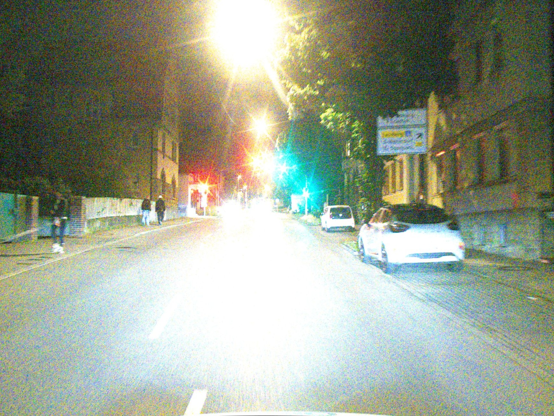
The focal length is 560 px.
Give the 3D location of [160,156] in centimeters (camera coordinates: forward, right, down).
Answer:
(4117, -866, -363)

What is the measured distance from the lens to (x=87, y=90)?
4090 cm

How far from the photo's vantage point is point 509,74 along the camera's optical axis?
15860 mm

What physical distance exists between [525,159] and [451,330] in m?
9.26

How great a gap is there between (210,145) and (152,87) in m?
23.6

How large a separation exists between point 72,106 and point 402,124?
30636mm

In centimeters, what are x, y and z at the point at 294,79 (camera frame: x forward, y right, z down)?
(1785, 56, -392)

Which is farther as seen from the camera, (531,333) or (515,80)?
(515,80)

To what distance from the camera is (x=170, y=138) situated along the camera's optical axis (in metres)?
45.3

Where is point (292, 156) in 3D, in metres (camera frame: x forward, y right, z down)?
(48.13, 1.28, -4.21)

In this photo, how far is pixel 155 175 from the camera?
134 ft

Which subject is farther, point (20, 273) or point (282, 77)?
point (282, 77)

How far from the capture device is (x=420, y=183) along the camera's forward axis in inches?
1084

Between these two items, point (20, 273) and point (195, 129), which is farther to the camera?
point (195, 129)

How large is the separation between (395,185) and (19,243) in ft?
62.0

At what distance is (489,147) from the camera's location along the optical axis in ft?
56.7

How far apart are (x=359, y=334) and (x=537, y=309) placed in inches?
128

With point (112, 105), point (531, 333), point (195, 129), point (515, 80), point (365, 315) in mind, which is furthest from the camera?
point (195, 129)

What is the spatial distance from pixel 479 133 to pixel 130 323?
46.7 feet

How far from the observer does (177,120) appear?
4877 centimetres

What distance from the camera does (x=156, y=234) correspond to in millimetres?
27288

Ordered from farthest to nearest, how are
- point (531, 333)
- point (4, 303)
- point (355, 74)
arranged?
1. point (355, 74)
2. point (4, 303)
3. point (531, 333)

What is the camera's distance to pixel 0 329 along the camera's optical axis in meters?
6.84
